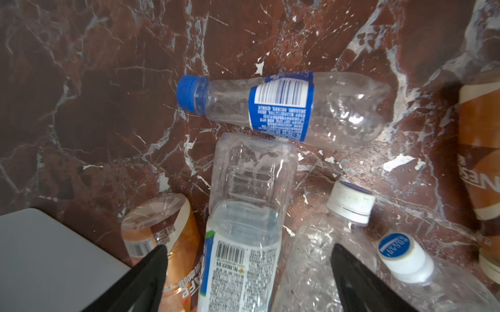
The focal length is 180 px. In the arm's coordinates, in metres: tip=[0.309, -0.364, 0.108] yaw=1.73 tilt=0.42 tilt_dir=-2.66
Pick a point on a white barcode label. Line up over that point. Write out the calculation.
White barcode label: at (230, 253)
Going straight down, the gripper lands at: (253, 227)
Offset right in the picture ≈ -0.016 m
Offset up in the picture ≈ -0.020 m
Picture right, in the arm's axes = (cos(yaw), sin(yaw)) = (cos(1.73), sin(1.73)) = (-0.159, 0.987)
Picture up, in the arm's axes = (-sin(yaw), cos(yaw)) = (-0.987, -0.159)
Move = offset right × picture right + offset up × picture up = -0.016 × (-0.159, 0.987) + (-0.020) × (-0.987, -0.159) = (0.022, -0.013) m
Target = tip + move = (0.309, -0.364) + (0.022, -0.013) = (0.331, -0.377) m
Length of the move = √(0.022² + (-0.013)²) = 0.026 m
Lined up already (within 0.02 m)? 0.026 ≥ 0.02, so no
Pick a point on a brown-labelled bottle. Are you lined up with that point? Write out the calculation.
Brown-labelled bottle: at (167, 237)
Going straight down, the gripper lands at: (253, 227)
Offset right in the picture ≈ -0.070 m
Offset up in the picture ≈ -0.015 m
Picture right, in the arm's axes = (cos(yaw), sin(yaw)) = (cos(1.73), sin(1.73)) = (-0.159, 0.987)
Picture up, in the arm's axes = (-sin(yaw), cos(yaw)) = (-0.987, -0.159)
Move = offset right × picture right + offset up × picture up = -0.070 × (-0.159, 0.987) + (-0.015) × (-0.987, -0.159) = (0.026, -0.067) m
Target = tip + move = (0.309, -0.364) + (0.026, -0.067) = (0.335, -0.431) m
Length of the move = √(0.026² + (-0.067)²) = 0.072 m
Lined up (within 0.02 m)? 0.072 ≥ 0.02, so no
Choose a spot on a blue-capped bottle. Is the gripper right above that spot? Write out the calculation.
Blue-capped bottle: at (284, 108)
Going straight down, the gripper lands at: (253, 227)
Offset right in the picture ≈ 0.021 m
Offset up in the picture ≈ 0.078 m
Picture right, in the arm's axes = (cos(yaw), sin(yaw)) = (cos(1.73), sin(1.73)) = (-0.159, 0.987)
Picture up, in the arm's axes = (-sin(yaw), cos(yaw)) = (-0.987, -0.159)
Move = offset right × picture right + offset up × picture up = 0.021 × (-0.159, 0.987) + 0.078 × (-0.987, -0.159) = (-0.080, 0.008) m
Target = tip + move = (0.309, -0.364) + (-0.080, 0.008) = (0.229, -0.356) m
Length of the move = √((-0.080)² + 0.008²) = 0.080 m
Lined up (within 0.02 m)? 0.080 ≥ 0.02, so no
